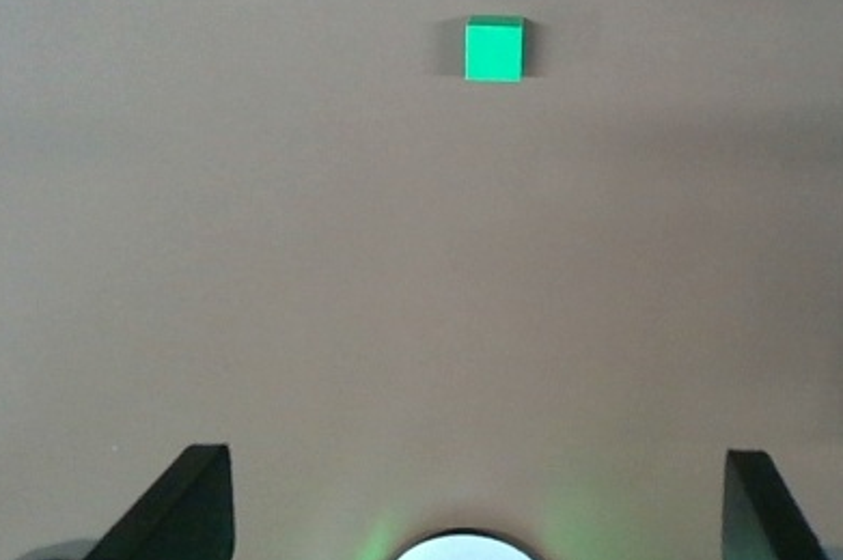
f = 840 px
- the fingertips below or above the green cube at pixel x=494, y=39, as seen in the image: below
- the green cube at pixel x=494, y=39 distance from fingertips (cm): 37.9
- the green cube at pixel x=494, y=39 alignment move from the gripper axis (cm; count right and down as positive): -1.3, -12.2
